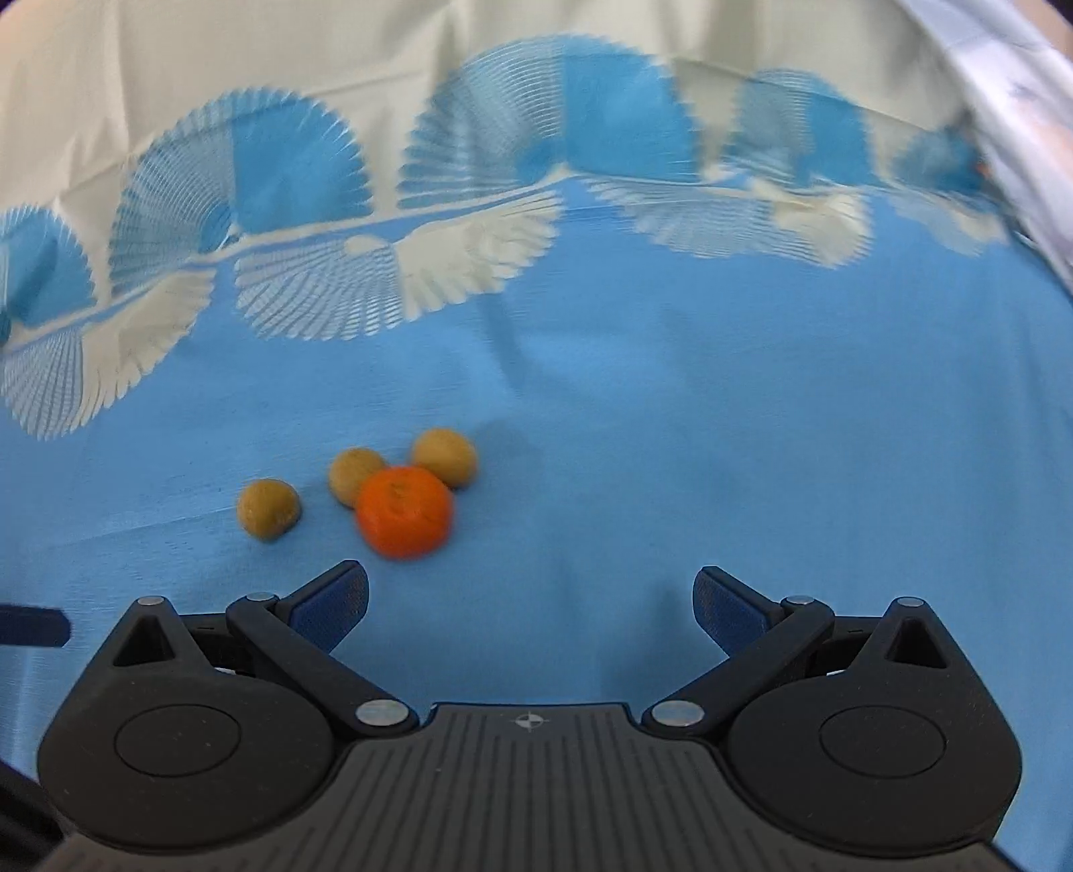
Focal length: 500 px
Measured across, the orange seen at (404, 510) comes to 3.7 cm.
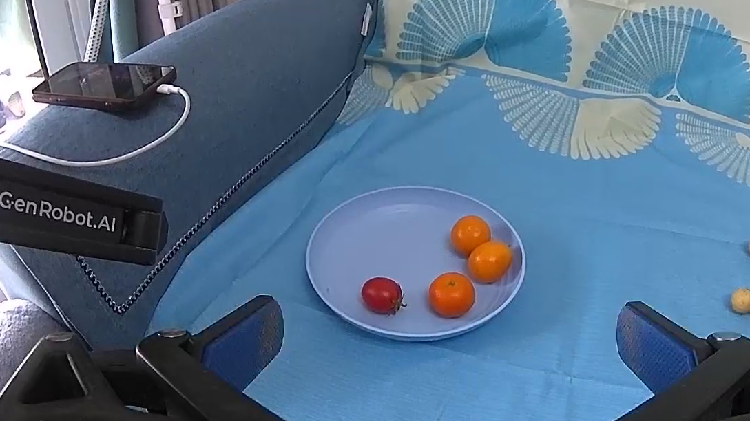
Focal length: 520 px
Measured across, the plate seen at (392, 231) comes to 19.0 cm.
